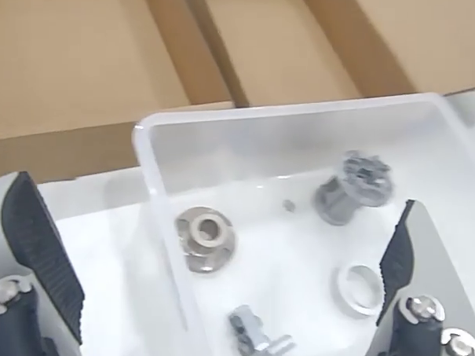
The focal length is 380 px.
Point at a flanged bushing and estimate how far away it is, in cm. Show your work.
Pixel: (202, 234)
Opposite edges: (197, 206), (217, 270)
Span in pixels = √((217 - 197)² + (270 - 206)²) = 67 px
Physical span ≈ 5.6 cm
Depth = focal length · physical span / span in pixels = 380 · 5.6 / 67 = 31.8 cm
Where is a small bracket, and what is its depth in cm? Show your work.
Pixel: (257, 335)
Opposite edges: (228, 319), (278, 355)
Span in pixels = √((278 - 228)² + (355 - 319)²) = 62 px
Physical span ≈ 4.5 cm
Depth = focal length · physical span / span in pixels = 380 · 4.5 / 62 = 27.6 cm
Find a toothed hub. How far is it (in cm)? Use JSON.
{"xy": [356, 186], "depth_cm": 31.7}
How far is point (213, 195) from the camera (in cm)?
34.9
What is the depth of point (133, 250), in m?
0.304
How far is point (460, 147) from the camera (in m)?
0.334
